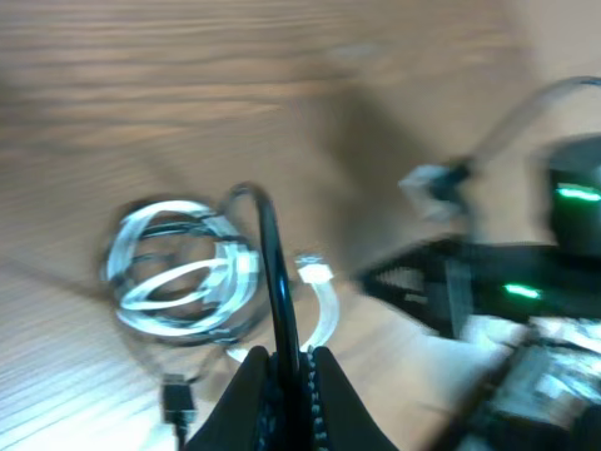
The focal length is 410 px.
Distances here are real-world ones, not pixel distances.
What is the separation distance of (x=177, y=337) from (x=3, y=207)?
0.453 feet

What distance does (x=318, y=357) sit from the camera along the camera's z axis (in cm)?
8.7

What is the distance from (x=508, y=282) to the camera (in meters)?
0.29

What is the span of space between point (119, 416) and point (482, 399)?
1.335 ft

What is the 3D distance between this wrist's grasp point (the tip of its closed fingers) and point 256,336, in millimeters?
241

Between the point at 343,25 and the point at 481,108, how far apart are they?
281mm

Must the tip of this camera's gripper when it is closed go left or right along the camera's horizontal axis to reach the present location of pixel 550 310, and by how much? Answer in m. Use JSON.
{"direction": "right", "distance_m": 0.175}

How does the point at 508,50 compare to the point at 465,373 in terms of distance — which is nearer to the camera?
the point at 465,373

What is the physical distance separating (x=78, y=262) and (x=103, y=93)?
122mm

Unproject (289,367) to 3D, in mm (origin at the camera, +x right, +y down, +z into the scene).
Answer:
(-2, 30, 85)

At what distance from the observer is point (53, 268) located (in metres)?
0.25

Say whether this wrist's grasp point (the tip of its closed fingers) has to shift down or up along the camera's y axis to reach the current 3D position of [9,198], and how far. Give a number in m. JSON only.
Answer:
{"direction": "up", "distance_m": 0.050}

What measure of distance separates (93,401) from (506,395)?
0.45 m

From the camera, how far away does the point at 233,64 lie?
1.180ft

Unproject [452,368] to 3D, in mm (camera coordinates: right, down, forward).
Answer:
(176, 166, 472)

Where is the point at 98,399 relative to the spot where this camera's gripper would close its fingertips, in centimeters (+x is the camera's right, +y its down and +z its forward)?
(-12.5, 7.6, 15.8)

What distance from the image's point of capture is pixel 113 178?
0.922 feet

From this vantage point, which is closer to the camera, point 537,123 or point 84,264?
point 84,264

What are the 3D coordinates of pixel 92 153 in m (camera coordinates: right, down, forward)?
(-0.143, -0.049, 0.275)

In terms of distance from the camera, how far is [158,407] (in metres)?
0.27

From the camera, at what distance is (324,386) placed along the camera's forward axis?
2.92 inches

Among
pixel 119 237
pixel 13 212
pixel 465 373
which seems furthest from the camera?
pixel 465 373

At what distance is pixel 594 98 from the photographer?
74.3 centimetres

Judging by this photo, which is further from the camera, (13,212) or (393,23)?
(393,23)

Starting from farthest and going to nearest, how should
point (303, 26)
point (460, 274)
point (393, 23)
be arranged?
point (393, 23)
point (303, 26)
point (460, 274)

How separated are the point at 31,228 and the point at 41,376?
0.293ft

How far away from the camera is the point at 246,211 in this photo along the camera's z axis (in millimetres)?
342
